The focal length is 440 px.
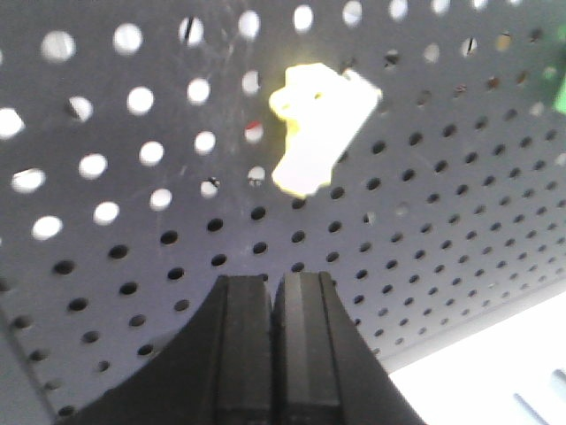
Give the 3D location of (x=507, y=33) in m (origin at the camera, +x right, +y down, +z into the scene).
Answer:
(0.090, -0.061, 0.168)

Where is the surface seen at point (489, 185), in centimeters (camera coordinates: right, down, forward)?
(10.4, -0.4, 20.8)

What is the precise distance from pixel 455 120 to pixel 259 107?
0.085m

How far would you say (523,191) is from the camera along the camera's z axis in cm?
22.1

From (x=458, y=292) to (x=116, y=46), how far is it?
21.7 cm

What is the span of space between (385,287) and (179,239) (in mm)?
115

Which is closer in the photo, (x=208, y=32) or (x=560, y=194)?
(x=208, y=32)

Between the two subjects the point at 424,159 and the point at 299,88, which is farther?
the point at 424,159

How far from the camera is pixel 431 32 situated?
0.502 feet

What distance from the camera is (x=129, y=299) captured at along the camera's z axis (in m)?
0.157

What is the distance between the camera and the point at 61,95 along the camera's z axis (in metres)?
0.116

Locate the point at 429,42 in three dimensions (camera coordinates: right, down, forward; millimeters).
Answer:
(56, -53, 155)

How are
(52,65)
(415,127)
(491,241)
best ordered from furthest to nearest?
(491,241) → (415,127) → (52,65)

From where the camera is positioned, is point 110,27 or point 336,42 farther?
point 336,42

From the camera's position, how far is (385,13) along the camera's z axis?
143 mm

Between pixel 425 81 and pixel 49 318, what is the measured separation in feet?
0.512

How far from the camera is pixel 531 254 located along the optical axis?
10.22 inches

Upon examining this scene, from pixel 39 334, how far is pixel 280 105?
112 millimetres

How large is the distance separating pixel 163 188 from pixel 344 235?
0.269 feet

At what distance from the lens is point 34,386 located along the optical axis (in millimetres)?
158

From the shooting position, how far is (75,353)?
15.8 cm

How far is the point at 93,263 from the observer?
14.4cm

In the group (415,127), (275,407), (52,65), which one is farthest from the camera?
(415,127)
